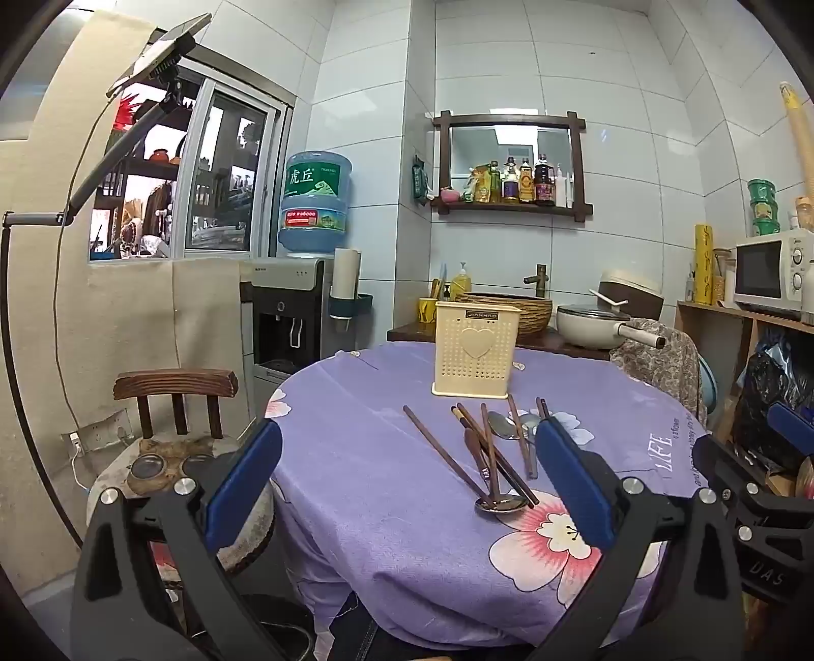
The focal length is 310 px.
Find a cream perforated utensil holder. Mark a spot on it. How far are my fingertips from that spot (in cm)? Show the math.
Where the fingertips would meet: at (406, 410), depth ≈ 13.1 cm
Cream perforated utensil holder: at (476, 336), depth ≈ 50.3 cm
Forward = object depth - fingertip depth = 50.3 - 13.1 = 37.2 cm
Right of the fingertips ≈ 11.4 cm
Down from the fingertips ≈ -2.3 cm
Total distance = √(forward² + right² + down²) = √(37.2² + 11.4² + (-2.3)²) = 39.0 cm
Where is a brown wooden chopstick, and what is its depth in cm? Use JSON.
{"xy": [425, 432], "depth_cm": 38.9}
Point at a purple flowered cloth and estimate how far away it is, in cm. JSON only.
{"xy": [374, 517], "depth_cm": 23.0}
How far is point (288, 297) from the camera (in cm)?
102.6
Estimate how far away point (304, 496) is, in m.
0.249
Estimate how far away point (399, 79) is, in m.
1.047
